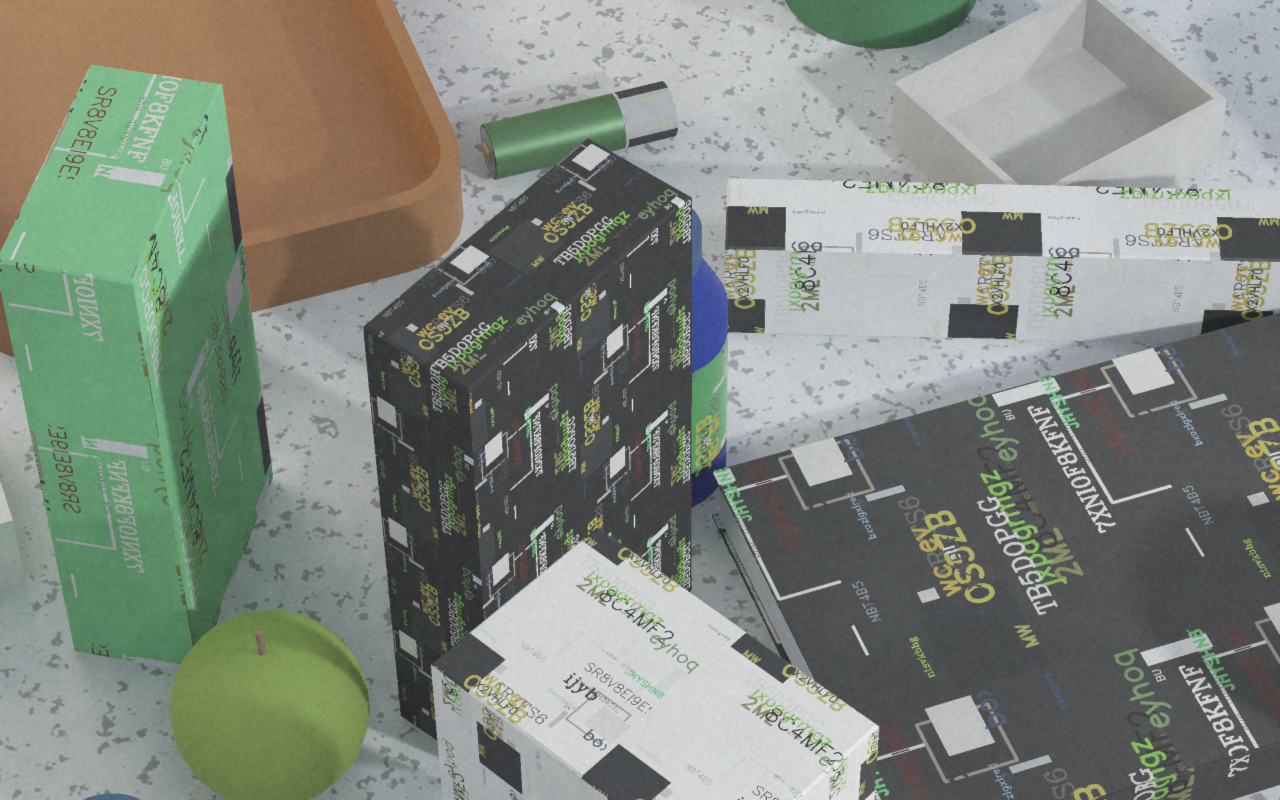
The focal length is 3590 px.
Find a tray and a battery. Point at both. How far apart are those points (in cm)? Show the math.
Tray: pixel (1059, 106), depth ≈ 133.4 cm
Battery: pixel (576, 123), depth ≈ 130.7 cm
Difference across the image ≈ 17.9 cm
Depth difference = 133.4 − 130.7 = 2.7 cm
Straight-line distance = √(difference across the image² + depth difference²) = √(17.9² + 2.7²) = 18.1 cm
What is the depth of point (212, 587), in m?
1.165
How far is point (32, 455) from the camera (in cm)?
122.8
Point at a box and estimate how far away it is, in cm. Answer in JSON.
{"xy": [139, 362], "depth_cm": 105.4}
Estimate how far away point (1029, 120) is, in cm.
133.0
